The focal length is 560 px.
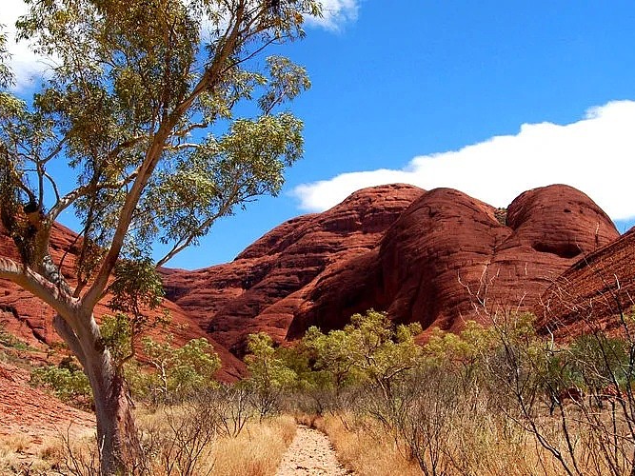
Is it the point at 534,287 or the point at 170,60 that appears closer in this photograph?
the point at 170,60

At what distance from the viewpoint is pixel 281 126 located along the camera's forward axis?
32.5 feet

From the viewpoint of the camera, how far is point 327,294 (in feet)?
229

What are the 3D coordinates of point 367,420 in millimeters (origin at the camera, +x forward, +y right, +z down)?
(15842, 1427, 5158)

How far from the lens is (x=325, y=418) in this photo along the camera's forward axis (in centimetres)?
2677

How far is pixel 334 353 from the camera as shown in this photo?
1253 inches

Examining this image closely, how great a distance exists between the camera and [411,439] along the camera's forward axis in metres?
8.76

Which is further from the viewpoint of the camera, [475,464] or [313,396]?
[313,396]

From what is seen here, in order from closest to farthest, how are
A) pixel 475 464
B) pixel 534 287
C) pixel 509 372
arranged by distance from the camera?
1. pixel 509 372
2. pixel 475 464
3. pixel 534 287

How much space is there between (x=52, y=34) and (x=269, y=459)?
343 inches

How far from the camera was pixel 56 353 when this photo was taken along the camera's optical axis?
35.8 meters

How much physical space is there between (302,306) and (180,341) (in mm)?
24604

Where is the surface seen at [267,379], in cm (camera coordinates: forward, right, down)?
(3183, -282, 805)

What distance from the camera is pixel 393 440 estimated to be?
11.0m

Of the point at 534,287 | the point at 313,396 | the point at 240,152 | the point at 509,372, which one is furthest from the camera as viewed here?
the point at 534,287

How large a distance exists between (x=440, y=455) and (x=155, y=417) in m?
12.3

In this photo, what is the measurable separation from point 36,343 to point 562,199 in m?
50.2

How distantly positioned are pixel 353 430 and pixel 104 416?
978 cm

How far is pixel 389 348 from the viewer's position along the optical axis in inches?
1038

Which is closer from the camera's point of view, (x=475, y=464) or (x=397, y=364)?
(x=475, y=464)

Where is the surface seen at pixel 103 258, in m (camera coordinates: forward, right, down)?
(10.66, -4.09, 0.39)

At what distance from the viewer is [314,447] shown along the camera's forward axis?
17187 millimetres

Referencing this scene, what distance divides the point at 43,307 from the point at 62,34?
131 ft
